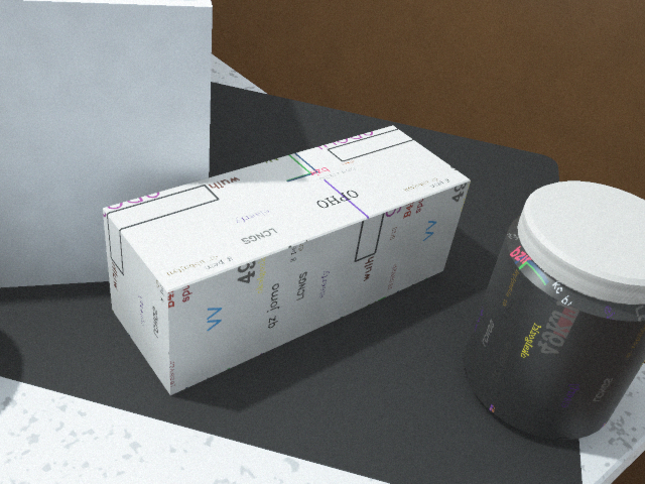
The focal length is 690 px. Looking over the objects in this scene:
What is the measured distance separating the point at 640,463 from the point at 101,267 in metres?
0.696

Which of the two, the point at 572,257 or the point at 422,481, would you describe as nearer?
the point at 572,257

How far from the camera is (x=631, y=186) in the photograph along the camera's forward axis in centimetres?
71.3

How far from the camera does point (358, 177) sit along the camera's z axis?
40.4 centimetres

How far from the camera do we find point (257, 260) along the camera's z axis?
0.339 m

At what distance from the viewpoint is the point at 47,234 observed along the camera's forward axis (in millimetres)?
388

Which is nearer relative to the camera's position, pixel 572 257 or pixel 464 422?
pixel 572 257

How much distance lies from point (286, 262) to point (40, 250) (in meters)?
0.147

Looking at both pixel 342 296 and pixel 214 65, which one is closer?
pixel 342 296

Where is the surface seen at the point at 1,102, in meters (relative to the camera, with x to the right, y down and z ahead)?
(-0.154, -0.067, 0.335)

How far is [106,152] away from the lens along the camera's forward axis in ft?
1.194

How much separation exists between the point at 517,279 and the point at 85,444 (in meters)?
0.220

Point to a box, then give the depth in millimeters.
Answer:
[276, 250], 344 millimeters

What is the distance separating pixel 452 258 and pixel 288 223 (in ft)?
0.515

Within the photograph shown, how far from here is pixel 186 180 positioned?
0.386m

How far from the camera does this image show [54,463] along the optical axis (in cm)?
32.2

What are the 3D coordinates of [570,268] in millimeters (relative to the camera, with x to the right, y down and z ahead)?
(109, 12, 303)

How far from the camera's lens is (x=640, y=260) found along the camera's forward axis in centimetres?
30.8

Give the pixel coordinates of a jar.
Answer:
(574,308)
